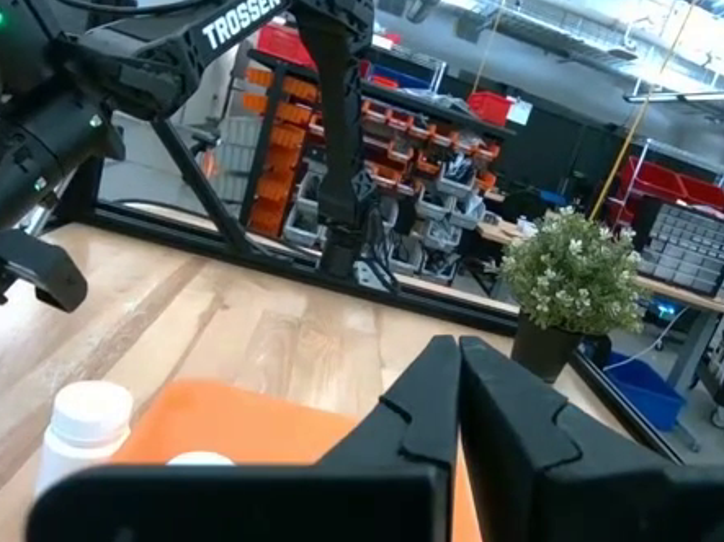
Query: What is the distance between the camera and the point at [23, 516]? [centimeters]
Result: 29.4 centimeters
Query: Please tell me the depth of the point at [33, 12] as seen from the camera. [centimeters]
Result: 32.9 centimeters
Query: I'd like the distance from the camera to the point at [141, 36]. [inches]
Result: 15.5 inches
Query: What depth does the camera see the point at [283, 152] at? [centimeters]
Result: 256.9 centimeters
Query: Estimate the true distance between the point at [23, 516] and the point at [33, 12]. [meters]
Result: 0.288 meters
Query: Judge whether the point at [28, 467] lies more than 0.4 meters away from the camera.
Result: No
